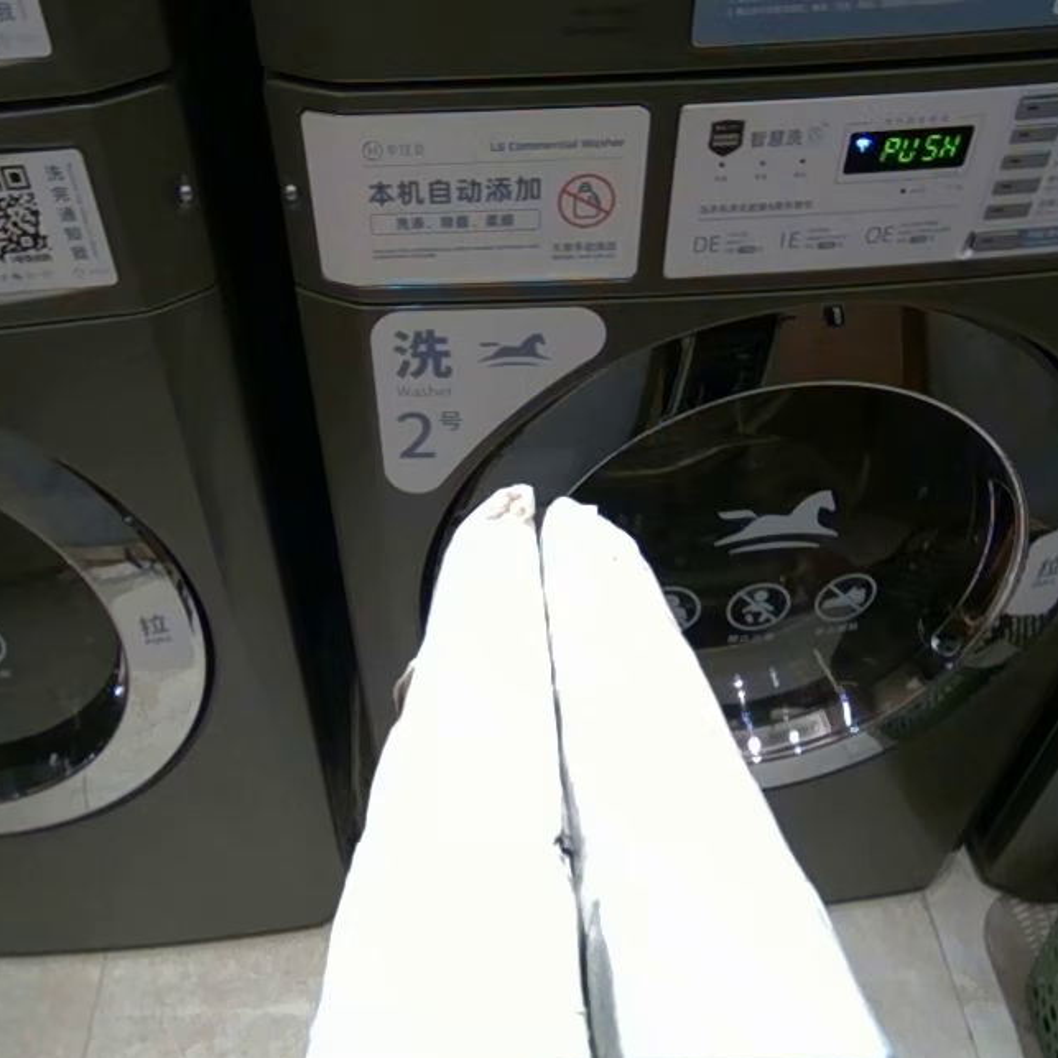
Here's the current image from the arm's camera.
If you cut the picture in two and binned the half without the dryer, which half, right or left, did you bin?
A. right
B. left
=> B
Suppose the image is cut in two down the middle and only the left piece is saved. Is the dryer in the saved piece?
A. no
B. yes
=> A
